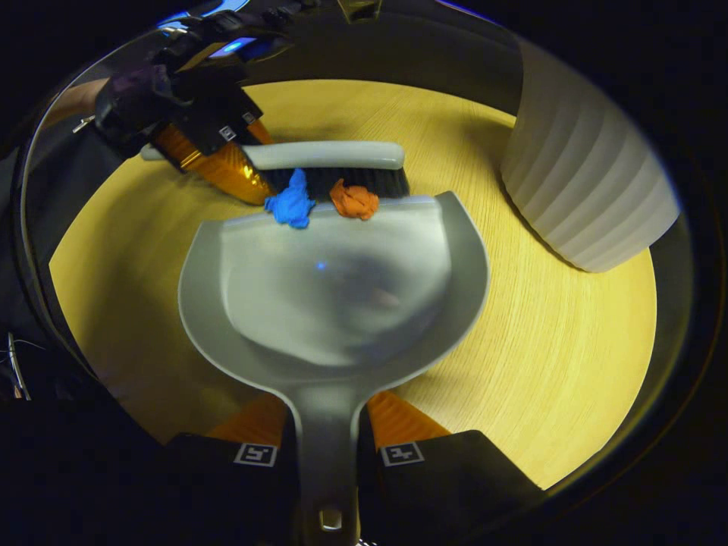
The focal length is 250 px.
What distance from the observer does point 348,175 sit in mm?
158

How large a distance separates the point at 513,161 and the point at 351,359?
0.776ft

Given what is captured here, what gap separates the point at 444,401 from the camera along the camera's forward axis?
0.13 meters

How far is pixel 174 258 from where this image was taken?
7.09 inches

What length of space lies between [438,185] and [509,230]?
80 millimetres

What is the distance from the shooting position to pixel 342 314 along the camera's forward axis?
0.15 metres

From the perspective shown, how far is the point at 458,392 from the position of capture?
0.443 ft

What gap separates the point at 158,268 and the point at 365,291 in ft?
0.67

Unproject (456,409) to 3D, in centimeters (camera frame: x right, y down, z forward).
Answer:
(6.6, 10.1, 13.0)

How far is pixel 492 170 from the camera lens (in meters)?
0.22

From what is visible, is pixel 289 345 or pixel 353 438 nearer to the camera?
pixel 353 438

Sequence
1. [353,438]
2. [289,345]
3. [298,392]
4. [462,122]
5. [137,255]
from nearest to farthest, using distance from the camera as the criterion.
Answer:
[353,438] < [298,392] < [289,345] < [137,255] < [462,122]

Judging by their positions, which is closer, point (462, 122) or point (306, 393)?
point (306, 393)

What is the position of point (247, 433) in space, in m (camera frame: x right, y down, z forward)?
(-0.043, 0.074, 0.068)

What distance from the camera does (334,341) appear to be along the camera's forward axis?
141mm

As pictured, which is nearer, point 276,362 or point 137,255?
point 276,362

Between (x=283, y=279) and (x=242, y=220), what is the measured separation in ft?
0.23

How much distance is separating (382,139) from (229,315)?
0.26 m

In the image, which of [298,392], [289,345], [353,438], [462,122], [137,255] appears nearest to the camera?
[353,438]

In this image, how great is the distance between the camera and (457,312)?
12.7cm

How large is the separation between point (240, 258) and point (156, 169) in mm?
328

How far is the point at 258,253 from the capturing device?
0.545ft

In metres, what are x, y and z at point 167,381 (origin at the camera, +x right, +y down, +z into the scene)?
(-0.160, 0.104, 0.132)
